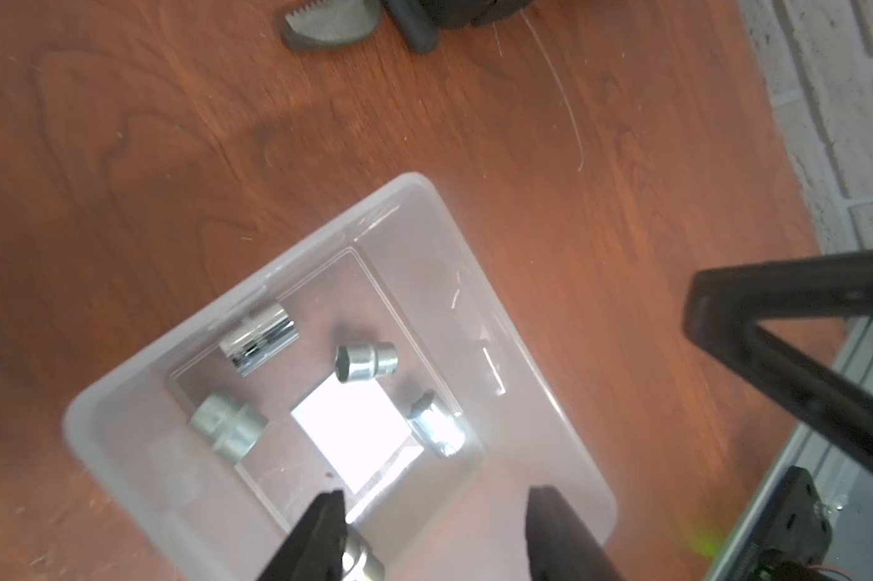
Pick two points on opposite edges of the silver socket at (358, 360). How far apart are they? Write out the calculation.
Physical size ≈ 2.9 cm
Edge pixels: (335, 363), (398, 357)
Size in the image = √((398 - 335)² + (363 - 357)²) = 63 px
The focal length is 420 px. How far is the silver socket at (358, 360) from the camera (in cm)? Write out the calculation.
Depth = focal length · physical size / size in the image = 420 · 2.9 / 63 = 19.3 cm
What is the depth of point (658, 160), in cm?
31.7
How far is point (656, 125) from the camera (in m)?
0.320
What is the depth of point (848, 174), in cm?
42.3
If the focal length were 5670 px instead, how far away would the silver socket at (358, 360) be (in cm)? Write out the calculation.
Depth = focal length · physical size / size in the image = 5670 · 2.9 / 63 = 261.0 cm
